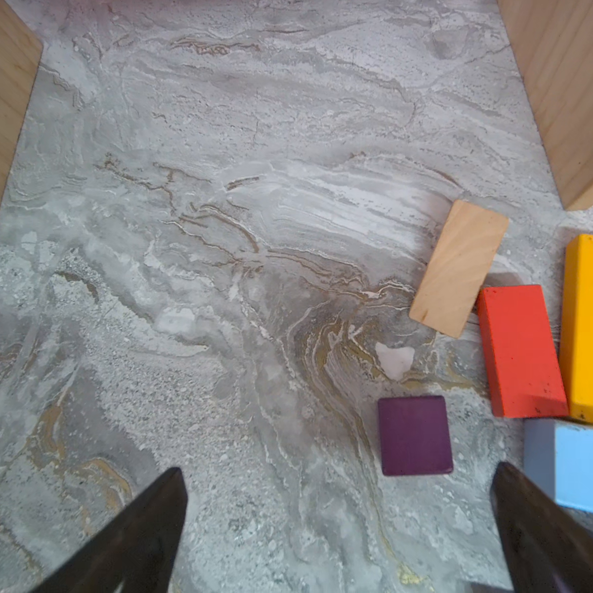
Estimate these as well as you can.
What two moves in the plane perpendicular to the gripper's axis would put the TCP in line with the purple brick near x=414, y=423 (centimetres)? right 3.2, then down 2.4
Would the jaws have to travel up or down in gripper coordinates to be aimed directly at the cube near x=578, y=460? down
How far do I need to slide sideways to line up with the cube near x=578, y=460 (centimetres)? right 9.6
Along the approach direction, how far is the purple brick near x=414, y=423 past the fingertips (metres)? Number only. 0.041
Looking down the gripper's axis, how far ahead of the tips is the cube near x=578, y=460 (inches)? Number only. 1.1
